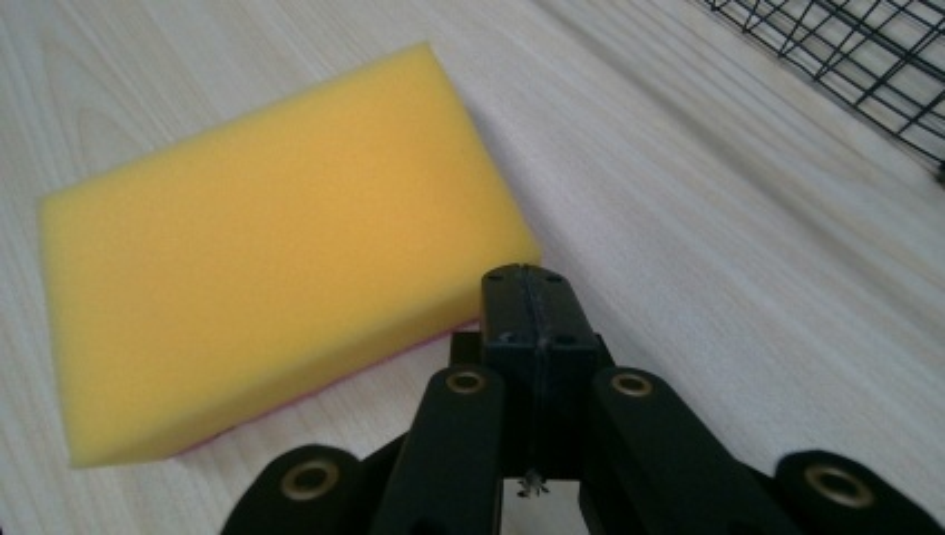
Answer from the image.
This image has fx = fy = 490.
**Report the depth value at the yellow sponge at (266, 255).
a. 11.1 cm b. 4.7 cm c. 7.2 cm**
a

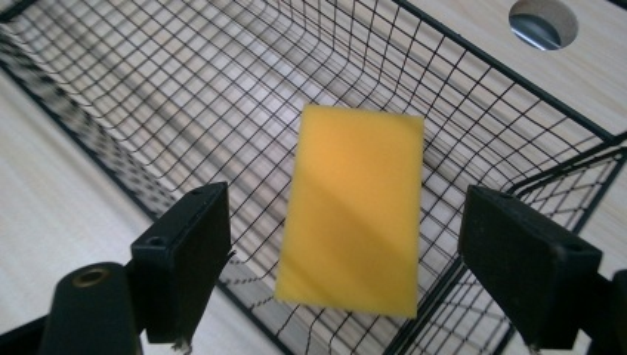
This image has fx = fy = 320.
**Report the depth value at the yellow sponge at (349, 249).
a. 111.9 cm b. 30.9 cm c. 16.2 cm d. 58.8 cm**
c

